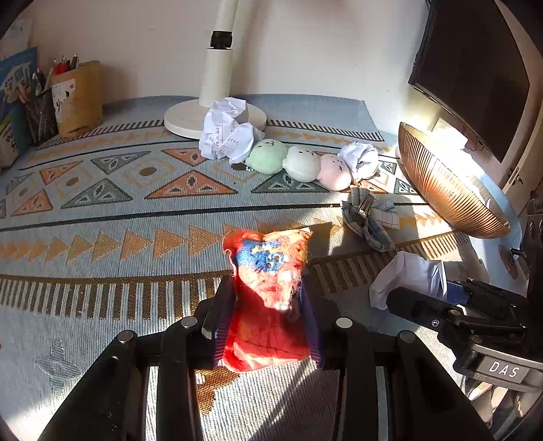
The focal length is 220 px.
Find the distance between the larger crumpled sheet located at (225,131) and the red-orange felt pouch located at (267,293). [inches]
Looks like 6.2 in.

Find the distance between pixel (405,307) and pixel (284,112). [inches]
Looks like 14.8 in.

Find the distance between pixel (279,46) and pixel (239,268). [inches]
Looks like 16.1 in.

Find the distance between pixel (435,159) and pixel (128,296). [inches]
Looks like 12.8 in.

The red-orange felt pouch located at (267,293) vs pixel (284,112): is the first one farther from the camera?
Nope

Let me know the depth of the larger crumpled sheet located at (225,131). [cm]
19.6 cm or so.

